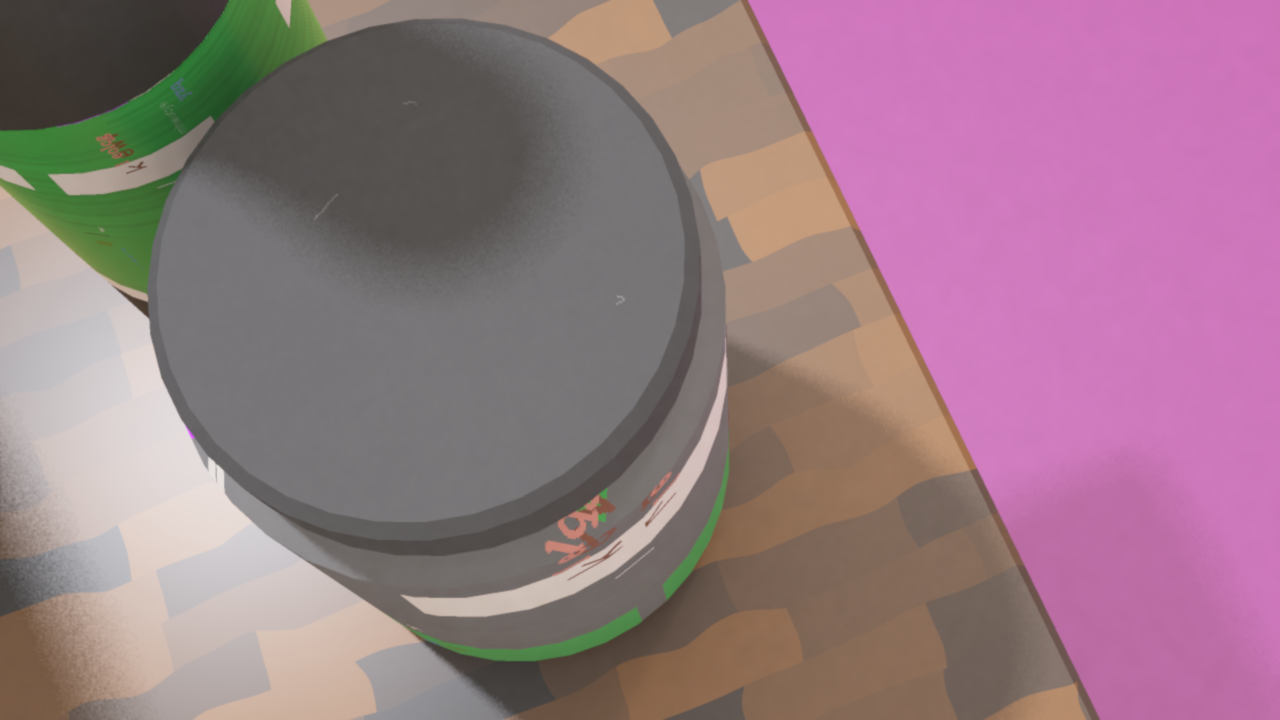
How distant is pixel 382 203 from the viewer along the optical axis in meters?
0.21

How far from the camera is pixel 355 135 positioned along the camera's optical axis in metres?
0.22

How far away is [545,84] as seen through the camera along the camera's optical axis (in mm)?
216

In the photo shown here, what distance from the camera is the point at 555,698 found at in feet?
0.99

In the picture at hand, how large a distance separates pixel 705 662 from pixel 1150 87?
3.082 ft

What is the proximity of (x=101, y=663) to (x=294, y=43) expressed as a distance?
0.14 meters

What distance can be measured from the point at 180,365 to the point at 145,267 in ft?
0.22

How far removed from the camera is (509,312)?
206 mm

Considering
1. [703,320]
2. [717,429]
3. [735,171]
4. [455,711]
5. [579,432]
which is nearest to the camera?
[579,432]

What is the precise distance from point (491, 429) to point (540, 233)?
0.091ft

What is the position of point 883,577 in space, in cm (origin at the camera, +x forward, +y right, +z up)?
(30.6, 4.8, -4.3)

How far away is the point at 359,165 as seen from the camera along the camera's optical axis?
214 millimetres

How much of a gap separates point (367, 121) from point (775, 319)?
0.13 meters

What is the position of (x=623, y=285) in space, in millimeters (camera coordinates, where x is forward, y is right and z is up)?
(207, -2, 10)

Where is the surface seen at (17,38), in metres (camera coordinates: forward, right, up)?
(0.196, -0.078, 0.040)

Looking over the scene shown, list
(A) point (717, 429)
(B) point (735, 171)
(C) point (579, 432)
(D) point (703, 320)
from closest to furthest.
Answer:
(C) point (579, 432) < (D) point (703, 320) < (A) point (717, 429) < (B) point (735, 171)

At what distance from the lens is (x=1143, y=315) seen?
108.1cm

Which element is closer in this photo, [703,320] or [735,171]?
[703,320]

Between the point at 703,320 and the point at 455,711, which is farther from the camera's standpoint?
the point at 455,711

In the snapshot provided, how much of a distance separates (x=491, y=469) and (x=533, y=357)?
0.052 feet

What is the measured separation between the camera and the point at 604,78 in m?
0.22

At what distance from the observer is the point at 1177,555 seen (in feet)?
3.38
